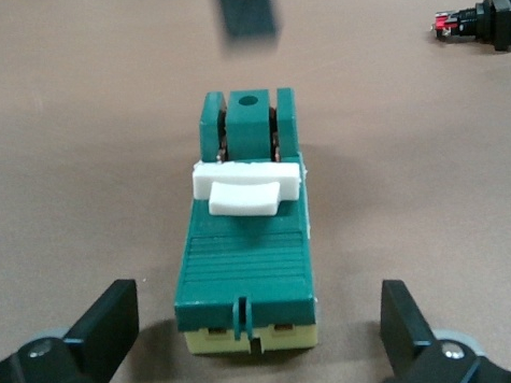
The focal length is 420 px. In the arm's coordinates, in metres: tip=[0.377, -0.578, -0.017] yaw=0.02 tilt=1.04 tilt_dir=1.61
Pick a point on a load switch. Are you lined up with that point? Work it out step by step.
Load switch: pixel (246, 240)
Spot straight below the gripper: (259, 305)
Gap right in the picture ~ -0.001 m
Gap up in the picture ~ 0.000 m
Picture right, in the arm's axes = (cos(yaw), sin(yaw)) = (cos(0.02), sin(0.02)) = (1.000, 0.020)
Picture up, in the arm's axes = (-sin(yaw), cos(yaw)) = (-0.020, 1.000)
Move = gap right * picture right + gap up * picture up = -0.001 * (1.000, 0.020) + 0.000 * (-0.020, 1.000) = (-0.001, 0.000) m
Goal = tip + move = (0.377, -0.578) + (-0.001, 0.000) = (0.376, -0.578) m
Distance to move = sqrt((-0.001)**2 + 0.000**2) = 0.001 m
Lined up (within 0.02 m)? 0.001 < 0.02, so yes
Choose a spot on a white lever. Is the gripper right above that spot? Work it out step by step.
White lever: pixel (244, 186)
Spot straight below the gripper: (259, 305)
Gap right in the picture ~ -0.002 m
Gap up in the picture ~ 0.020 m
Picture right, in the arm's axes = (cos(yaw), sin(yaw)) = (cos(0.02), sin(0.02)) = (1.000, 0.020)
Picture up, in the arm's axes = (-sin(yaw), cos(yaw)) = (-0.020, 1.000)
Move = gap right * picture right + gap up * picture up = -0.002 * (1.000, 0.020) + 0.020 * (-0.020, 1.000) = (-0.002, 0.020) m
Goal = tip + move = (0.377, -0.578) + (-0.002, 0.020) = (0.375, -0.558) m
Distance to move = sqrt((-0.002)**2 + 0.020**2) = 0.02010 m
Lined up (within 0.02 m)? 0.02010 >= 0.02, so no
